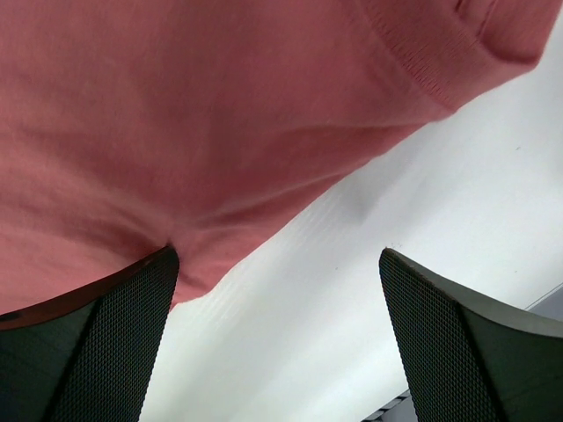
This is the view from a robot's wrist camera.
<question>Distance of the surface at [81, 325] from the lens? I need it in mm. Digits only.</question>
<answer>78</answer>
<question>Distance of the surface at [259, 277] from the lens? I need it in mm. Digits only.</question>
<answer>177</answer>
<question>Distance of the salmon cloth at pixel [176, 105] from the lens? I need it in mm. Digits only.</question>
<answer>111</answer>
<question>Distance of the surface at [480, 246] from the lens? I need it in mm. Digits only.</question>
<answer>202</answer>
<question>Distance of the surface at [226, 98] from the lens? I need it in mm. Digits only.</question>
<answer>113</answer>
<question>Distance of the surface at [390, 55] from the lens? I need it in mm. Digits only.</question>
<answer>109</answer>
